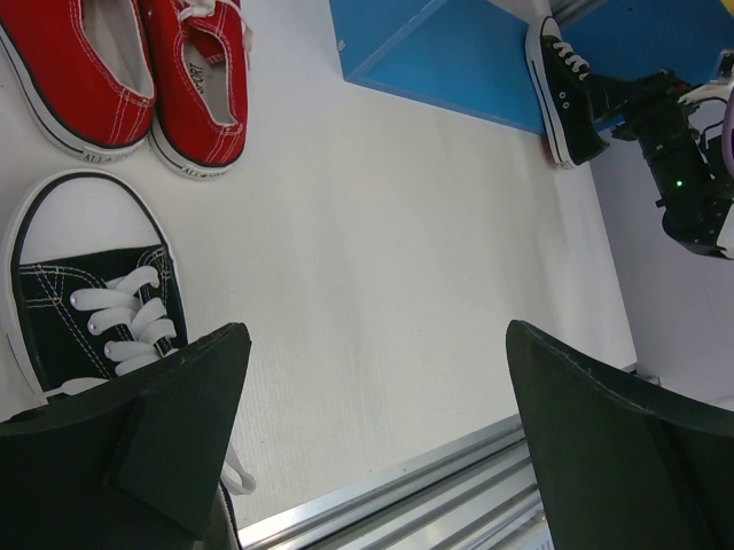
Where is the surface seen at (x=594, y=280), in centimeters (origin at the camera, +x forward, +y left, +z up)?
(71.9, -35.8, -0.7)

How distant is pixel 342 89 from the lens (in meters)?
0.450

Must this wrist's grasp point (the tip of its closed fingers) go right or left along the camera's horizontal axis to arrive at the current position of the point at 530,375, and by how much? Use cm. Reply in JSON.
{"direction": "right", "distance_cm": 4.3}

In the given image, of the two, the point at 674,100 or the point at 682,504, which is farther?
the point at 674,100

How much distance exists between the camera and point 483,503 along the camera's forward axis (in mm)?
453

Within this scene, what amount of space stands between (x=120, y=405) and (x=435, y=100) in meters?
0.523

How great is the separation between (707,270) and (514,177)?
0.386 metres

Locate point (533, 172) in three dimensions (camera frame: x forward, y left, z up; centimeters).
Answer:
(66.6, -24.0, 15.4)

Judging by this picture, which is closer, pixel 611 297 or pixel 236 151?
pixel 236 151

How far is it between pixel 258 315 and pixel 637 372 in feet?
2.427

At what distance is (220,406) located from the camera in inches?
4.88

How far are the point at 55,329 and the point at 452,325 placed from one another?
35.5cm

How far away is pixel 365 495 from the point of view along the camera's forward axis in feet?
1.223

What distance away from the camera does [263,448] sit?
1.064ft

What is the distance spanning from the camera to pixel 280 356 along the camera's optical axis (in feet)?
1.142

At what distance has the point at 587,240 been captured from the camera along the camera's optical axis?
734 millimetres

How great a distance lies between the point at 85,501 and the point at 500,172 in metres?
0.606

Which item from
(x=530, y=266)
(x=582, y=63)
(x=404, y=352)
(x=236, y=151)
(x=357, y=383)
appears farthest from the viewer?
(x=582, y=63)

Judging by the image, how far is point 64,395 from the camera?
0.231 metres

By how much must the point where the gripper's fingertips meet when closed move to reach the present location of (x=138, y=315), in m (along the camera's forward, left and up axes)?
(0.085, 0.124, -0.002)

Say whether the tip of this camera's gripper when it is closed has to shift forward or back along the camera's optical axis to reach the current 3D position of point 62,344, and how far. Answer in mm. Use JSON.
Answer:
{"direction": "forward", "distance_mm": 83}

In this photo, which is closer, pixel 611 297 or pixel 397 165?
pixel 397 165

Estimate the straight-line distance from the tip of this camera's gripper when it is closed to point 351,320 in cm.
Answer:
25.1

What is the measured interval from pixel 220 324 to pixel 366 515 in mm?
201

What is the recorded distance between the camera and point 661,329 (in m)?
0.782

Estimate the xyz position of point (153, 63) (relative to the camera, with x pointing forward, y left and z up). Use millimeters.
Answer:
(285, 142, 137)

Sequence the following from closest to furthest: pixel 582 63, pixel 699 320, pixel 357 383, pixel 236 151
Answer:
1. pixel 236 151
2. pixel 357 383
3. pixel 582 63
4. pixel 699 320
